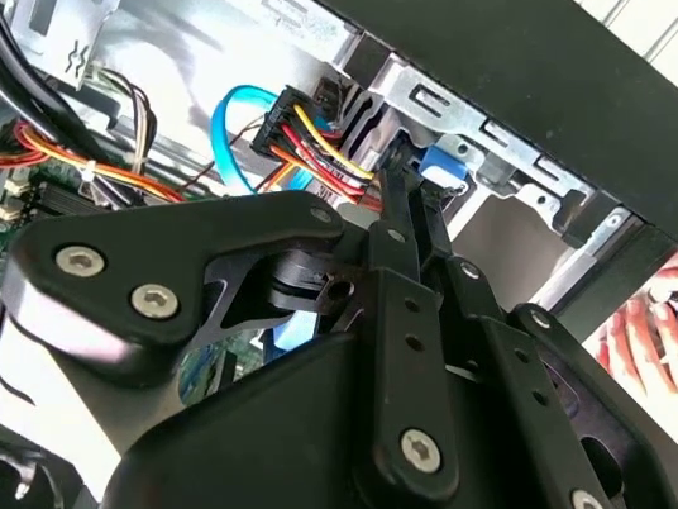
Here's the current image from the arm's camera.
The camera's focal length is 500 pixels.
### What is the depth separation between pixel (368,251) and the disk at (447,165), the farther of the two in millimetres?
49

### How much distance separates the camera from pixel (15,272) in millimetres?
68

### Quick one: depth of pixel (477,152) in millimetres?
162

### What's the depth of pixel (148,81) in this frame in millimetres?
301

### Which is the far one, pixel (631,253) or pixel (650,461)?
pixel (631,253)

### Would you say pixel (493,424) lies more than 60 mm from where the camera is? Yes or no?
Yes

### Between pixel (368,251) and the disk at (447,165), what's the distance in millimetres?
64

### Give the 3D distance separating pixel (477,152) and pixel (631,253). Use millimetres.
65

